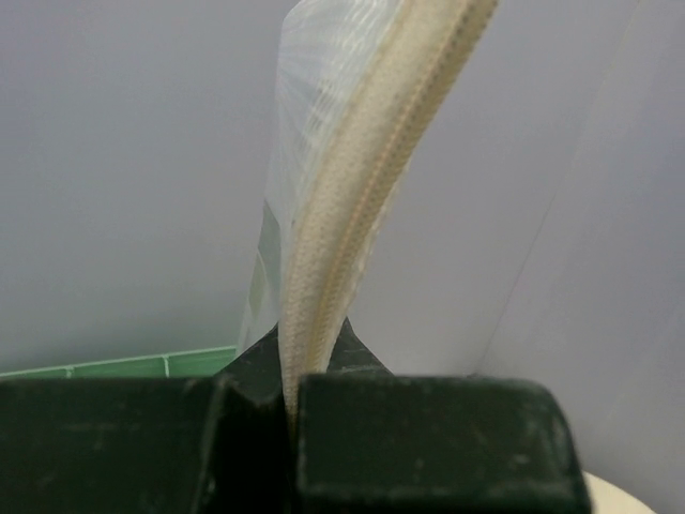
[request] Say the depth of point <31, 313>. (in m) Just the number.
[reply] 0.335
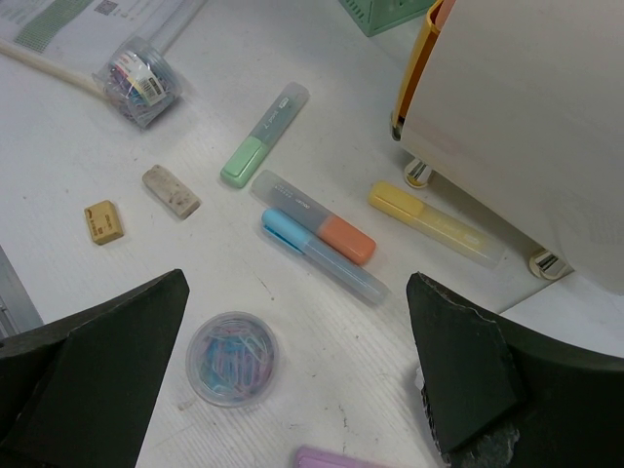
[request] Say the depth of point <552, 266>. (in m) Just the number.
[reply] 0.302
